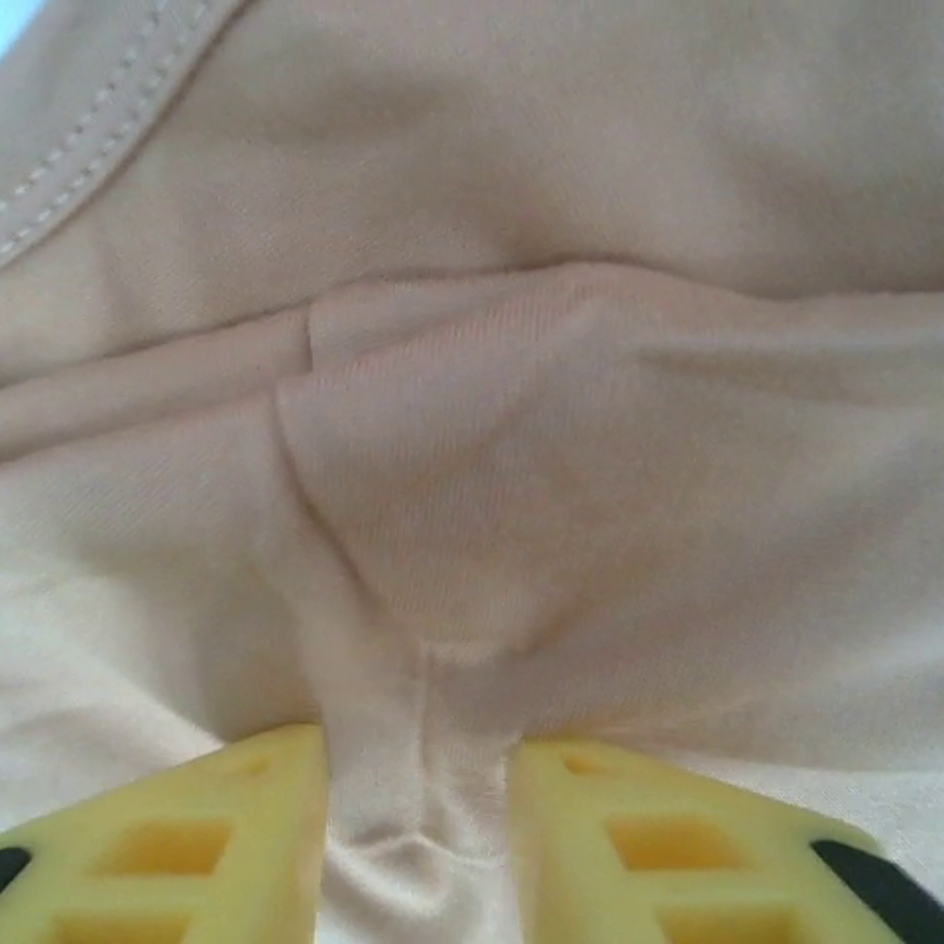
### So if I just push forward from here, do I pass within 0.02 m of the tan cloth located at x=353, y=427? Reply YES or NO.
NO.

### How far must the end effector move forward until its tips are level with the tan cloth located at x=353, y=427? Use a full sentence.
Along the tool axis, the tan cloth located at x=353, y=427 sits beyond the tool tip by 0.007 m.

